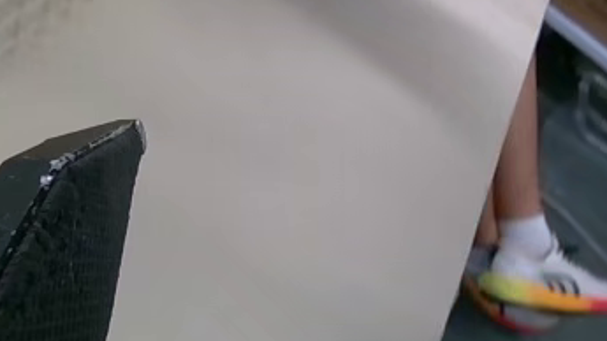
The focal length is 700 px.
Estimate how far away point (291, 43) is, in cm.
33.6
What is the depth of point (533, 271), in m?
1.110
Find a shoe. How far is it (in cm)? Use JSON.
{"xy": [555, 285], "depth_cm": 111.1}
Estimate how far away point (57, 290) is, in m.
0.071
